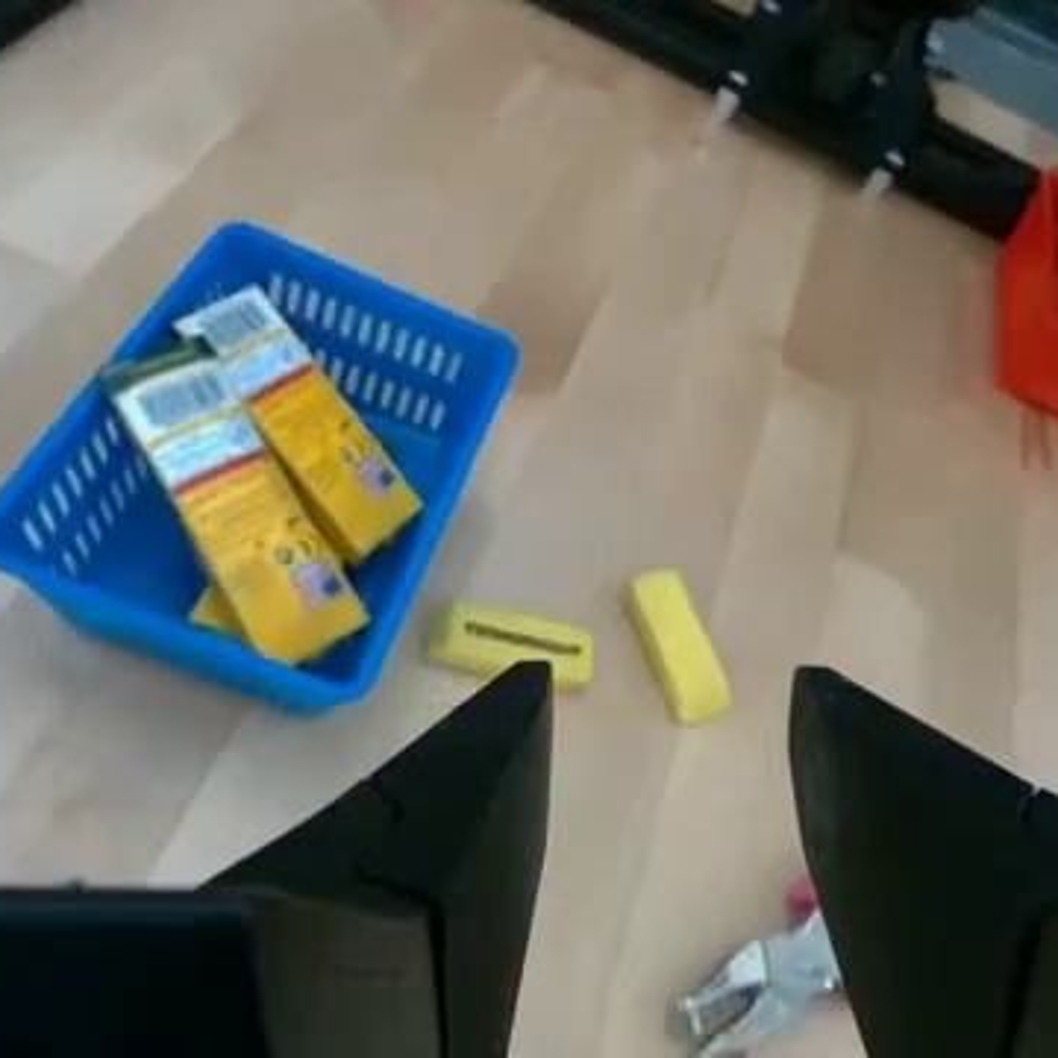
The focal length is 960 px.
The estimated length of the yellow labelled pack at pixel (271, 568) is 10.2 centimetres.
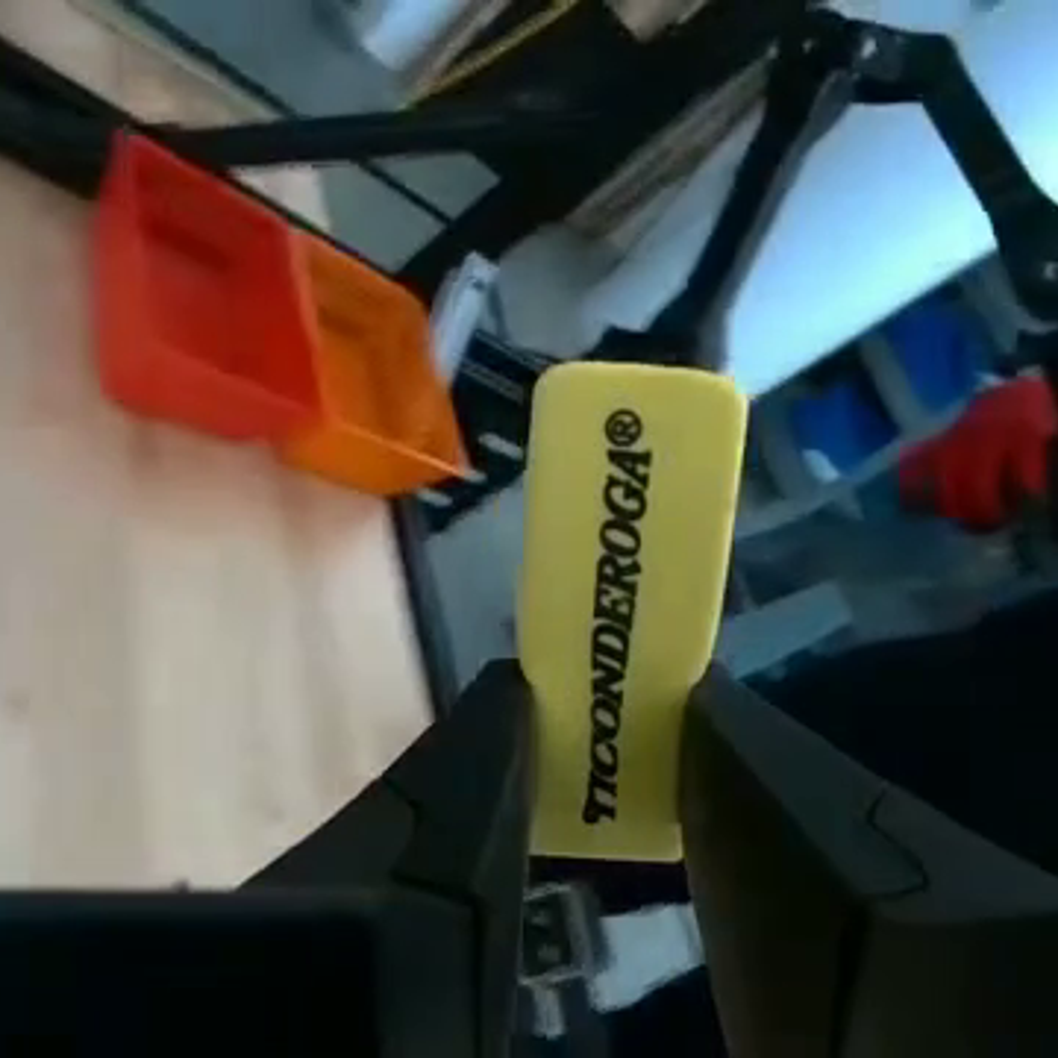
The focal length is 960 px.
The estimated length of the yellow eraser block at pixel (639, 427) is 5.3 centimetres.
